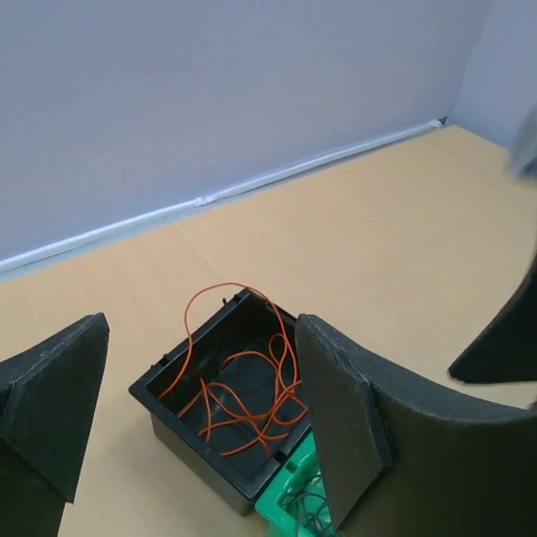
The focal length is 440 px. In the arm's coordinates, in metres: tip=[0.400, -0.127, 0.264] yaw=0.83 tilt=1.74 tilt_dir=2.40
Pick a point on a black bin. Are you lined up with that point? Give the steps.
Black bin: at (192, 448)
Spot straight below the gripper: below the picture
Error right in the picture: about -0.011 m
Error up in the picture: about 0.045 m
Picture right, in the arm's axes = (cos(yaw), sin(yaw)) = (cos(0.83), sin(0.83)) = (0.675, 0.738)
Picture up, in the arm's axes = (-sin(yaw), cos(yaw)) = (-0.738, 0.675)
Move = error right * picture right + error up * picture up = -0.011 * (0.675, 0.738) + 0.045 * (-0.738, 0.675) = (-0.041, 0.022) m
New position = tip + move = (0.400, -0.127) + (-0.041, 0.022) = (0.359, -0.105) m
Distance to move = sqrt((-0.041)^2 + 0.022^2) = 0.047 m
Lined up (within 0.02 m)? 0.047 >= 0.02, so no
